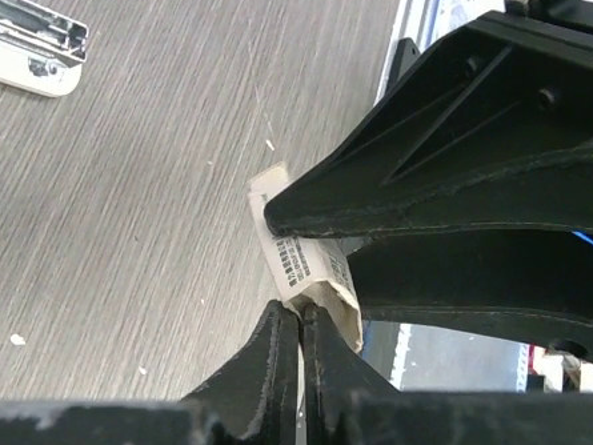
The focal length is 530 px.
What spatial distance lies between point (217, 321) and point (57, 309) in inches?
3.62

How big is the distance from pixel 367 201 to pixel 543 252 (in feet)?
0.17

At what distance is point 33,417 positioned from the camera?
0.03 meters

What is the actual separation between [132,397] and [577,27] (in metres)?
0.23

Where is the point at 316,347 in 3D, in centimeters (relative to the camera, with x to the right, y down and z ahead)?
(0.4, 2.5, 10.4)

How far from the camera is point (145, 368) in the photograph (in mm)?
252

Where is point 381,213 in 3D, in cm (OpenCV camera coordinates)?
(2.2, -0.2, 13.2)

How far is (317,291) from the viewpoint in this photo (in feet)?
0.44

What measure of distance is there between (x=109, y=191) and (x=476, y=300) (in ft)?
0.57

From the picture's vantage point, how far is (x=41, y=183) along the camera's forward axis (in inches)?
8.66

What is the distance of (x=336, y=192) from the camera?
0.14 metres

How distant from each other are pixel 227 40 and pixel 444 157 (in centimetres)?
21.4

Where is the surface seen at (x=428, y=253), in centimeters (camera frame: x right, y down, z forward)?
(4.1, 1.0, 16.1)

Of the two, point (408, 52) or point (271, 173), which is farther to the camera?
point (408, 52)

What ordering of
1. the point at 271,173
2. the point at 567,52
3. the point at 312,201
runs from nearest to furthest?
the point at 567,52
the point at 312,201
the point at 271,173

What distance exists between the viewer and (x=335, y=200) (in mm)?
142

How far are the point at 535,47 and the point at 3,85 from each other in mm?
194

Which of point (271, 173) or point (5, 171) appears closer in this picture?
point (271, 173)

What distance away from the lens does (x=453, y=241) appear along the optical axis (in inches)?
6.30

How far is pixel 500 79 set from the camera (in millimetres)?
133

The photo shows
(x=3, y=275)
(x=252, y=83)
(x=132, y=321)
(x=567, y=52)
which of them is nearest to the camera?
(x=567, y=52)

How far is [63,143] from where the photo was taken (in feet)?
0.75

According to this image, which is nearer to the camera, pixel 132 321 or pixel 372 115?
pixel 372 115
